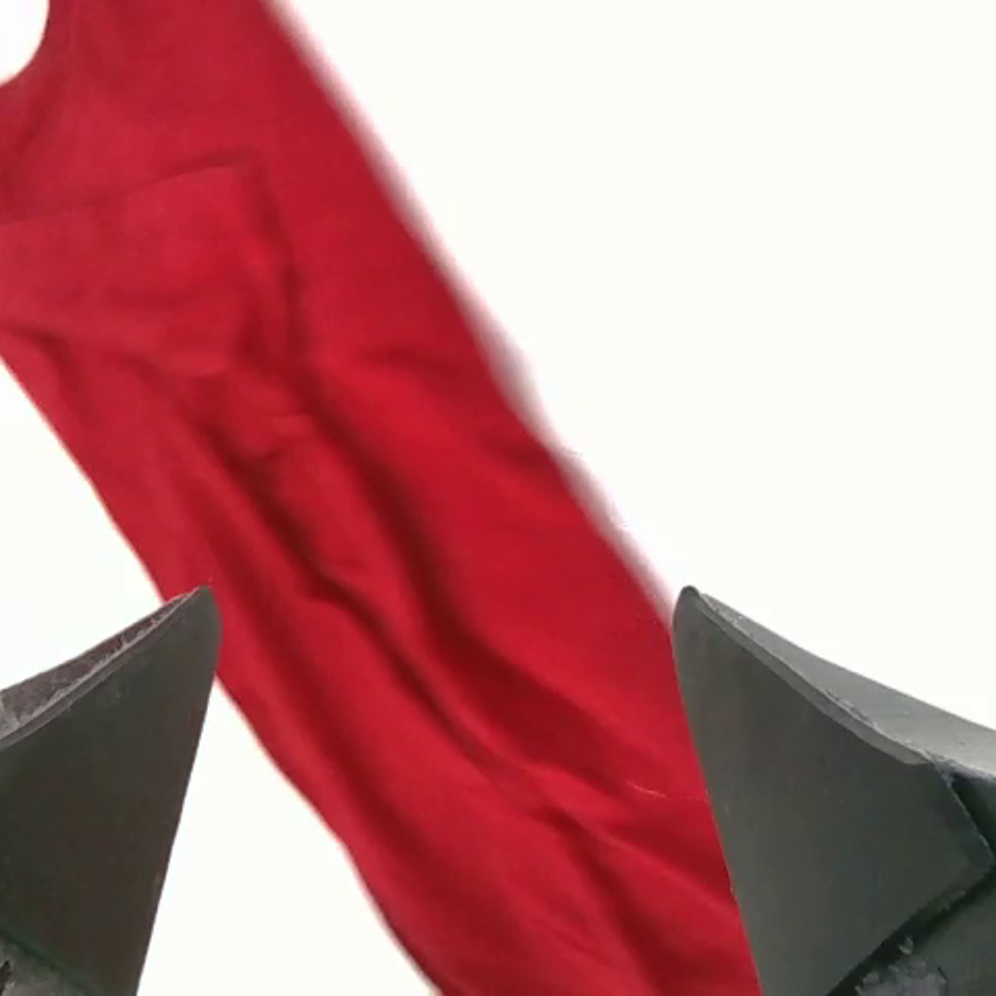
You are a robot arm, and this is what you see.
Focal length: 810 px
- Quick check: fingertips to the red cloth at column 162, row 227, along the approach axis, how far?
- 256 millimeters
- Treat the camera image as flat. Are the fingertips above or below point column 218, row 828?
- above
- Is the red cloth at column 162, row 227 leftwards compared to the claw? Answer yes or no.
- yes
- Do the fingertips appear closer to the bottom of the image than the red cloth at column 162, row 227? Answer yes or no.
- yes
